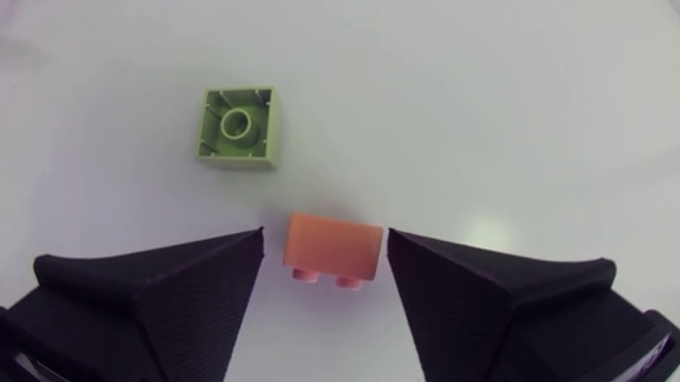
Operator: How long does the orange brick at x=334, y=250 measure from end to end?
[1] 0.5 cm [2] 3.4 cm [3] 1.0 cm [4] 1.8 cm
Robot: [2]
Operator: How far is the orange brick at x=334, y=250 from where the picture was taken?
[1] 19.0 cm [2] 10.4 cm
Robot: [2]
